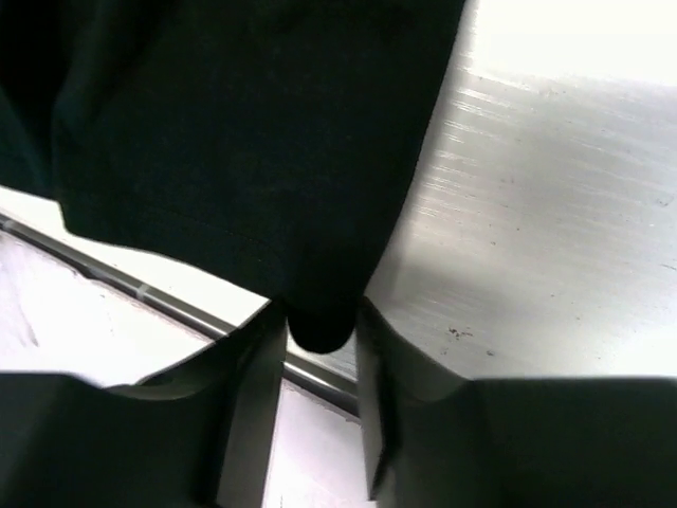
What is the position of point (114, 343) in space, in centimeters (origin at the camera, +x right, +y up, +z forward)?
(-12.1, -4.5, 22.1)

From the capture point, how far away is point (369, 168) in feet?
0.390

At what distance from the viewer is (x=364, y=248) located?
0.132 meters

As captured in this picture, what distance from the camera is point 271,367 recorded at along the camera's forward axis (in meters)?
0.105

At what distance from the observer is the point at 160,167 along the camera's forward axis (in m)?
0.145

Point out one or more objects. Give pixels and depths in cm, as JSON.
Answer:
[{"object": "black t-shirt", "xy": [242, 127], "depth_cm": 12.8}]

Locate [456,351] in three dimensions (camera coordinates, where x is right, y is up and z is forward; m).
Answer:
(0.039, -0.030, 0.137)

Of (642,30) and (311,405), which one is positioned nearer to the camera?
(642,30)

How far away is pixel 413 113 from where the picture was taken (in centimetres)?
10.8

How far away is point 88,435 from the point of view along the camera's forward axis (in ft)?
0.112

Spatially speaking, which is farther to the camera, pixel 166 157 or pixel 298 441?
pixel 298 441

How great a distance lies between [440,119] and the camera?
4.25 inches

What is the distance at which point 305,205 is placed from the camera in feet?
0.429

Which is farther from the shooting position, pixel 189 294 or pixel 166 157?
pixel 189 294

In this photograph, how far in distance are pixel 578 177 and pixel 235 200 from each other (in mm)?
102

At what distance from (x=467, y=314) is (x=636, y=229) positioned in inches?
1.99

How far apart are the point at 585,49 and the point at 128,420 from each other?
0.356ft

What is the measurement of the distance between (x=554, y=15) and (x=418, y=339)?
98 millimetres
